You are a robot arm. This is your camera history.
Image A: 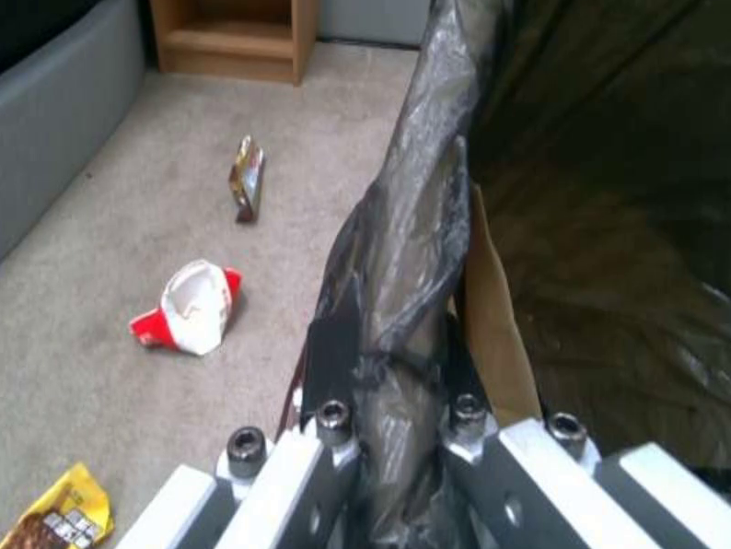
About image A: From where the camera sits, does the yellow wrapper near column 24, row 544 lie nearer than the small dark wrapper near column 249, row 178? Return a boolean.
True
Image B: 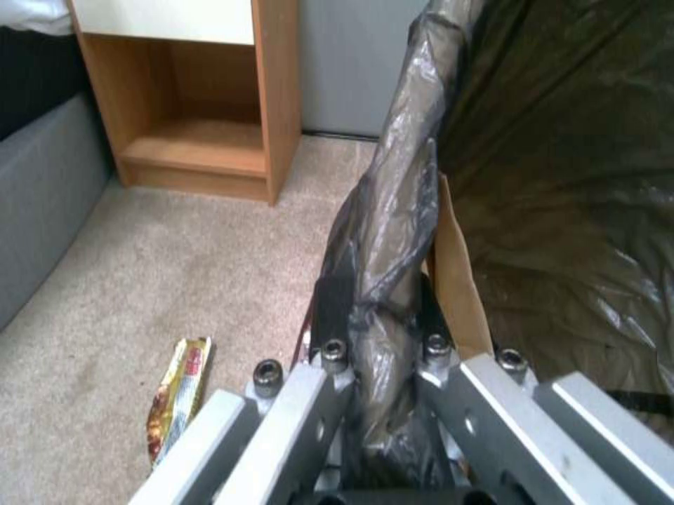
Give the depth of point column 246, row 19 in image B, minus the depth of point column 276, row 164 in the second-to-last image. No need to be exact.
-37 cm.
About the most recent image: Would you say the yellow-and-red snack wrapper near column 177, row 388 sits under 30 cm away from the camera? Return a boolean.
False
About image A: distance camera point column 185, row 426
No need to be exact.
55 cm.
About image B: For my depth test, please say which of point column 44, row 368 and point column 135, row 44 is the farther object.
Point column 135, row 44.
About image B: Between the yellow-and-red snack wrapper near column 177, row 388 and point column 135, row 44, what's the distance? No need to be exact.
68 cm.
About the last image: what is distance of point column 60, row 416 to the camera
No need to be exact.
49 cm.
